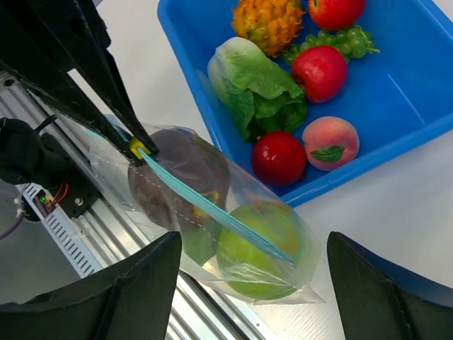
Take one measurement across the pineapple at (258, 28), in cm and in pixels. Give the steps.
Physical size ≈ 10.4 cm
Endpoints: (234, 28), (300, 28)
Size in the image = 300 - 234 = 66 px
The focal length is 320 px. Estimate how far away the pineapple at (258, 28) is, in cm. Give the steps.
Distance from the camera = focal length × physical size / size in the image = 320 × 10.4 / 66 = 50.4 cm
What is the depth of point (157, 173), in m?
0.187
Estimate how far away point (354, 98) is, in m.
0.487
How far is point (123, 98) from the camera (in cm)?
18.3
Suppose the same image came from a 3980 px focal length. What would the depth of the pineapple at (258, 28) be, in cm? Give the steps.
Distance from the camera = focal length × physical size / size in the image = 3980 × 10.4 / 66 = 627.2 cm
